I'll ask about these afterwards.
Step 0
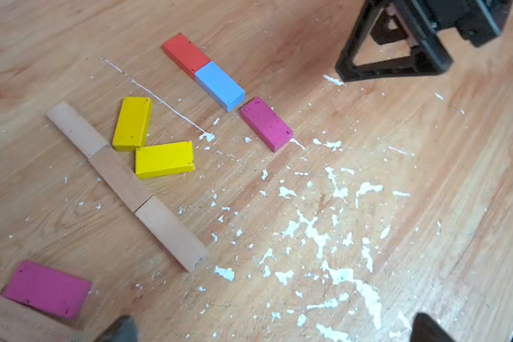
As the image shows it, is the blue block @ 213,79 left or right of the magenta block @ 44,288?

right

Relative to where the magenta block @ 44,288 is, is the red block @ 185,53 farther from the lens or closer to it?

farther

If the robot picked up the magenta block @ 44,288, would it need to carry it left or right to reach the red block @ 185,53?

right

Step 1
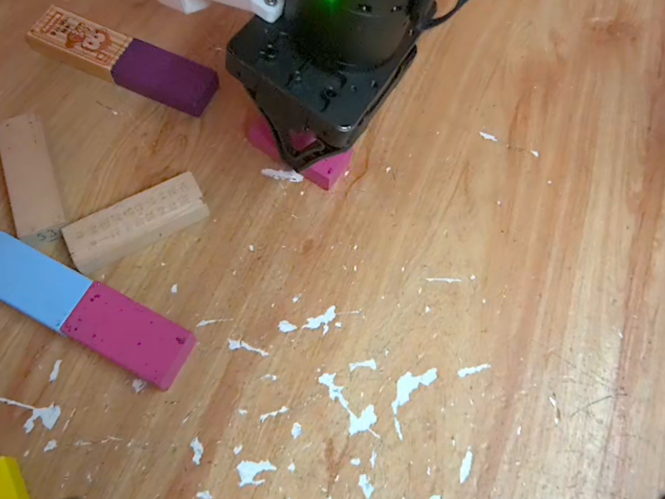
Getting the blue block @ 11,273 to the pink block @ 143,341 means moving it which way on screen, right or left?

right

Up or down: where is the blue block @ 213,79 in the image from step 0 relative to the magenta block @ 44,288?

up

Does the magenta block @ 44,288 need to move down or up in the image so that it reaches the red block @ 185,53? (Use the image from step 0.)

up

